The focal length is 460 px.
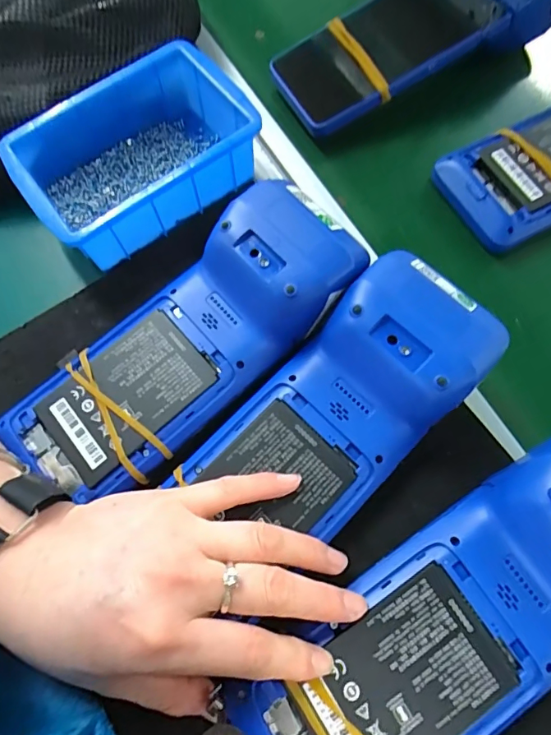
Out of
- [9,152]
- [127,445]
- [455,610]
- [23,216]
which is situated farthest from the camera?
[23,216]

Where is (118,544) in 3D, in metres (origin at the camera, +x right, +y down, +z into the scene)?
(-0.067, 0.075, 0.198)

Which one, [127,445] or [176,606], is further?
[127,445]

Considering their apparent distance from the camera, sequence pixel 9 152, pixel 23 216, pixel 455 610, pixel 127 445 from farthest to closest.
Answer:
pixel 23 216
pixel 9 152
pixel 127 445
pixel 455 610

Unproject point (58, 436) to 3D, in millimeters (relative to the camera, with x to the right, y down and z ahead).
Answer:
(-120, 38, 254)

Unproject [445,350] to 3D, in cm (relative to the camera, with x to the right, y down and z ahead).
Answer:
(8.3, -0.9, 22.7)

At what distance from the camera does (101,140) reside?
1.031ft

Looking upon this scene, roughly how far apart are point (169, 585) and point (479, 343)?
17.9 cm

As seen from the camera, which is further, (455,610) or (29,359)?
(29,359)

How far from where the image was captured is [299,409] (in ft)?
0.823

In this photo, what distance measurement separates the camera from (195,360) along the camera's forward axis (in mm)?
261

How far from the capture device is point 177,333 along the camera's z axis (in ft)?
0.869

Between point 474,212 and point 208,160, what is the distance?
18.1 cm

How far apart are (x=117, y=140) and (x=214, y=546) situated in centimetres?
28.4

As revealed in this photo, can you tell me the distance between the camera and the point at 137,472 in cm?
24.9

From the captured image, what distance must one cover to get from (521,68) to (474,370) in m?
0.314

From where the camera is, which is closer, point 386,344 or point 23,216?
point 386,344

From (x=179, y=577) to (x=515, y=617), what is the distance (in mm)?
154

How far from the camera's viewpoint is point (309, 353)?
0.260 meters

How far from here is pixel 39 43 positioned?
301mm

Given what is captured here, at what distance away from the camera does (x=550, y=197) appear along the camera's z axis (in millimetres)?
305

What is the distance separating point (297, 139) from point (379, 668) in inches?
13.25

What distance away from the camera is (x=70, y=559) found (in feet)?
0.636
